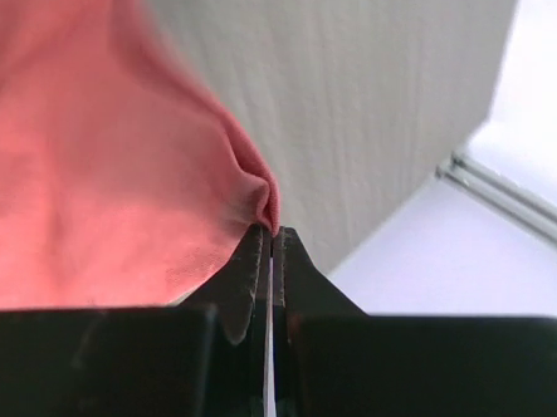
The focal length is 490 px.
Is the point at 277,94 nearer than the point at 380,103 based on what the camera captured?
Yes

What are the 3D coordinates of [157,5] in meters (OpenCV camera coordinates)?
(-0.046, -0.077, 0.182)

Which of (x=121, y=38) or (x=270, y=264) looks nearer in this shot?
(x=270, y=264)

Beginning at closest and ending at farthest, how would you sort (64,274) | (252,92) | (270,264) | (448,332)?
(448,332)
(270,264)
(64,274)
(252,92)

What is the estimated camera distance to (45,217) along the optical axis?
6.62 inches

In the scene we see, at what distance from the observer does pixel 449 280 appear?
1.768 ft

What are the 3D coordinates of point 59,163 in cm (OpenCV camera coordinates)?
(-7.3, -1.5, 16.3)

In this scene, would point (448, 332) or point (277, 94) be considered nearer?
point (448, 332)

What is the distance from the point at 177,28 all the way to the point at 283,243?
4.61 inches

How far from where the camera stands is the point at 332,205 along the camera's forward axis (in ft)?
1.25

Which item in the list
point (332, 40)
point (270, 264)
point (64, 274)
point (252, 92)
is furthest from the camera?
point (332, 40)

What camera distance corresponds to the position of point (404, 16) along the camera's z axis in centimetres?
30.1

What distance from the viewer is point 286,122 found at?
28.0 cm

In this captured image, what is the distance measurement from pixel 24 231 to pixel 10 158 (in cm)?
2.7

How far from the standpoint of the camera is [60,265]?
18.6 cm

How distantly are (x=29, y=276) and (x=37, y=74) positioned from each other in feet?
0.25

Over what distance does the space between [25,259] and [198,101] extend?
0.08 metres

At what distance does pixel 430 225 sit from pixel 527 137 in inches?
5.67

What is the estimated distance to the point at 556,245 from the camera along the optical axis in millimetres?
535

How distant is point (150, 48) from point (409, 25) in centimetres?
20.8

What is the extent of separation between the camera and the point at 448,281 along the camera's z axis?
53.9 cm

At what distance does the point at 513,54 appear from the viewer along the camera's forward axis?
1.489 ft

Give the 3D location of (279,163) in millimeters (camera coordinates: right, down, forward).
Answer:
(1, -27, 300)
